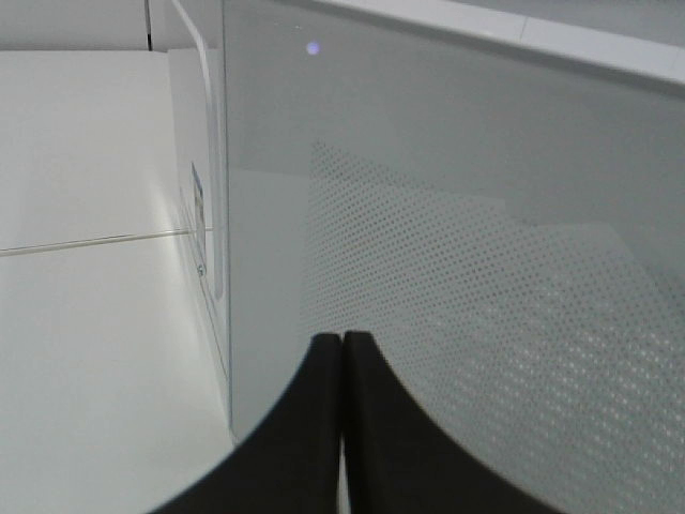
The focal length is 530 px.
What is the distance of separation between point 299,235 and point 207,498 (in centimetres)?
14.1

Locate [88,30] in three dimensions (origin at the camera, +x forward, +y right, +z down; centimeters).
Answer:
(82.4, -39.0, -31.4)

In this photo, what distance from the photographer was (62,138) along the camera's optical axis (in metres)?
0.629

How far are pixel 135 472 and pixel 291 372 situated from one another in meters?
0.128

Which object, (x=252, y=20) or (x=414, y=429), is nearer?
(x=414, y=429)

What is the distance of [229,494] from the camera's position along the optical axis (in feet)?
0.203

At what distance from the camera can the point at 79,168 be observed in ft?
1.878

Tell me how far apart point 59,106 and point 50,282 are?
37.9cm

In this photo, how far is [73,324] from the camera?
0.383 meters

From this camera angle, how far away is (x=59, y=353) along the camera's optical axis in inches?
14.19

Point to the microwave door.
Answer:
(450,246)

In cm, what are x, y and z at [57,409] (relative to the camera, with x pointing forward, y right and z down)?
(32.4, -17.2, 10.7)

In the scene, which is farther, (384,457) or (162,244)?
(162,244)

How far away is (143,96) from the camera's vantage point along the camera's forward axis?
0.755 metres

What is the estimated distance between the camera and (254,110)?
0.610ft

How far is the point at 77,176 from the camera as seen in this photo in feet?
1.834

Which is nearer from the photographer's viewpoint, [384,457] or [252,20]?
[384,457]

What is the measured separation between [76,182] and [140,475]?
35.5cm
